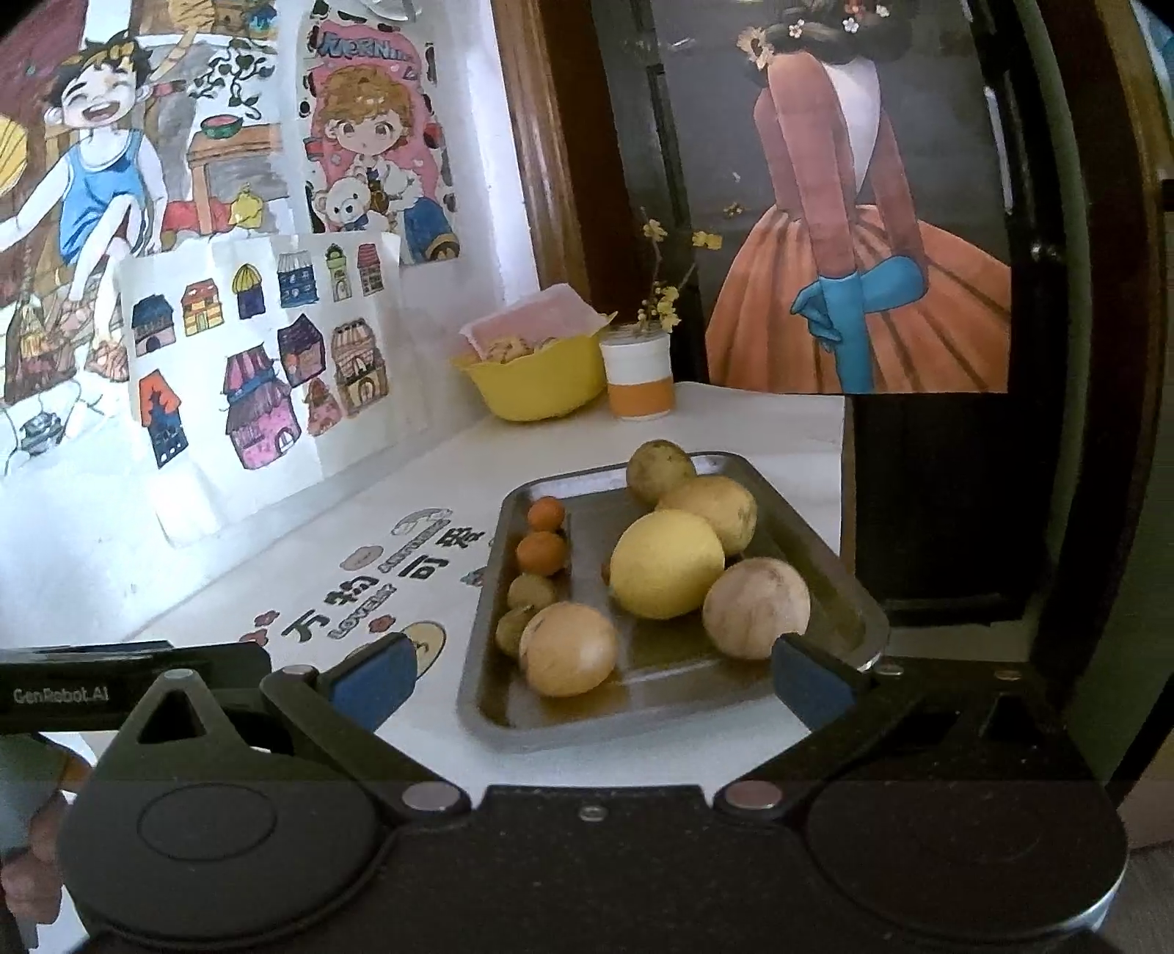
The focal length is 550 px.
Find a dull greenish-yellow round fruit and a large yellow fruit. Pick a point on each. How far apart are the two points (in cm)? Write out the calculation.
Dull greenish-yellow round fruit: at (658, 465), depth ≈ 38.6 cm
Large yellow fruit: at (666, 561), depth ≈ 27.1 cm
Offset in the image plane ≈ 5.7 cm
Depth offset = 38.6 - 27.1 = 11.5 cm
Distance = √(offset in the image plane² + depth offset²) = √(5.7² + 11.5²) = 12.8 cm
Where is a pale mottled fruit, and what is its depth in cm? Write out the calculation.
Position in the image: (760, 601)
Edge pixels: (711, 639), (801, 576)
Span in pixels = √((801 - 711)² + (639 - 576)²) = 110 px
Actual span ≈ 5.0 cm
Depth = focal length · actual span / span in pixels = 550 · 5.0 / 110 = 25.0 cm
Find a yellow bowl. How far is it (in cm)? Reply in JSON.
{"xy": [552, 382], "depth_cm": 63.7}
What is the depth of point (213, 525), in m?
0.401
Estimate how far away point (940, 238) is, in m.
0.724
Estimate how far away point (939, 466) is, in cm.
90.4
